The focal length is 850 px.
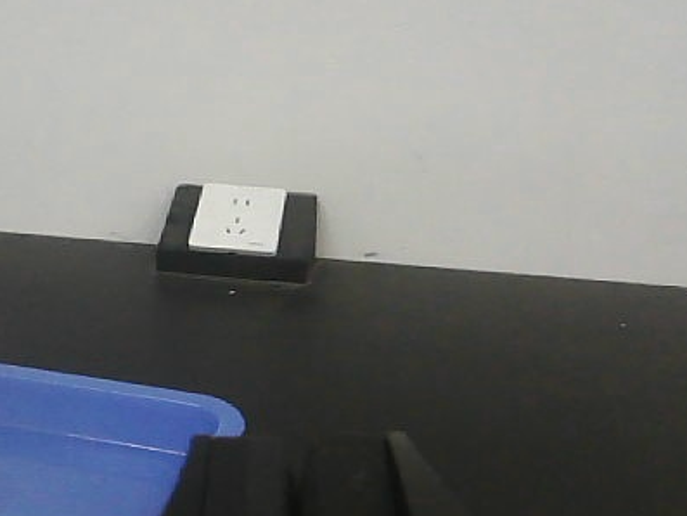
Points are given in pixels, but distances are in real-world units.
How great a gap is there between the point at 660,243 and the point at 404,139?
0.917 ft

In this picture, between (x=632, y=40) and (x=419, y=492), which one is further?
(x=632, y=40)

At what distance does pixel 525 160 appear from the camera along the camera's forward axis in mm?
871

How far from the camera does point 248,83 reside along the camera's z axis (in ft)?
2.825

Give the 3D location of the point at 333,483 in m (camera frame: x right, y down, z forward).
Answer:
(-0.001, 0.027, 0.103)

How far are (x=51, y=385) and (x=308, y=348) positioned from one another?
0.710 feet

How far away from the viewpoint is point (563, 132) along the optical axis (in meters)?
0.862

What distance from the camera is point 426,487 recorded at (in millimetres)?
102

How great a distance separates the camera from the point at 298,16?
0.841 meters

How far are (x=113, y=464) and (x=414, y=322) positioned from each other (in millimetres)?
325

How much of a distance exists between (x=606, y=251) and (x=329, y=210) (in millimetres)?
286

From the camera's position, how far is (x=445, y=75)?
0.851m

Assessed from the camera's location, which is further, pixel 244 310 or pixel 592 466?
pixel 244 310

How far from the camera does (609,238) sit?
0.891 metres

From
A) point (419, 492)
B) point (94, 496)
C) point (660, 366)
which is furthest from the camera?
point (660, 366)

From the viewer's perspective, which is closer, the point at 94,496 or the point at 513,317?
the point at 94,496

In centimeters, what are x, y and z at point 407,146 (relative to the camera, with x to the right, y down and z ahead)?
(6.4, -11.3, 87.2)

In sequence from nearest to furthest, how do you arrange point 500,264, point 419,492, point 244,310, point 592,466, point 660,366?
point 419,492 < point 592,466 < point 660,366 < point 244,310 < point 500,264

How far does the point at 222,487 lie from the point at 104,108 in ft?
2.719

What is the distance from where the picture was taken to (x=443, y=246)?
2.955ft

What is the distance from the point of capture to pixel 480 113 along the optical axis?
33.84 inches

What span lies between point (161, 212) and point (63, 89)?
16.0cm

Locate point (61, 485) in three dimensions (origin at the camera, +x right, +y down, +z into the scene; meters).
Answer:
(-0.151, 0.122, 0.453)
